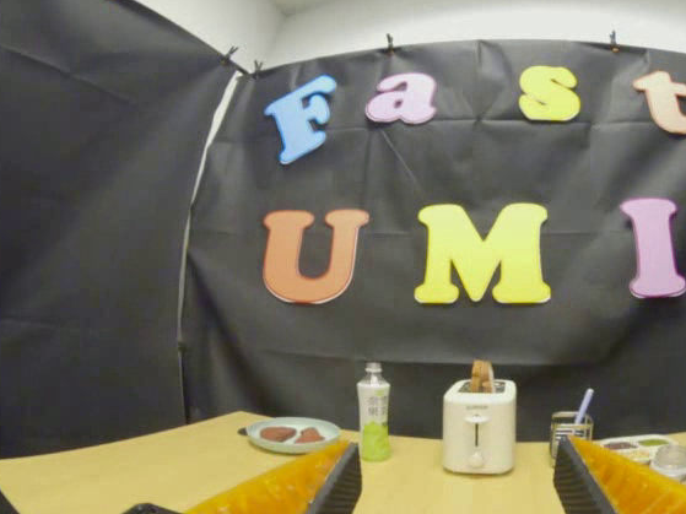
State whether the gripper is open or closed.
The gripper is open.
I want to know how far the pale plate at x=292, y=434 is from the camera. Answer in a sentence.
The photo places the pale plate at x=292, y=434 at a depth of 75.2 cm.
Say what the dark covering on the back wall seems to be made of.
It seems to be made of black fabric or a similar sheet material.
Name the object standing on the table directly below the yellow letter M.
It is a white toaster.
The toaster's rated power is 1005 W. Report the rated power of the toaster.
The toaster's rated power is 1005 W.
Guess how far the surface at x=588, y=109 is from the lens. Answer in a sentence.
In camera coordinates, the surface at x=588, y=109 has a depth of 93.7 cm.
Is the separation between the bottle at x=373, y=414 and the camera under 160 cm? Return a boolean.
True
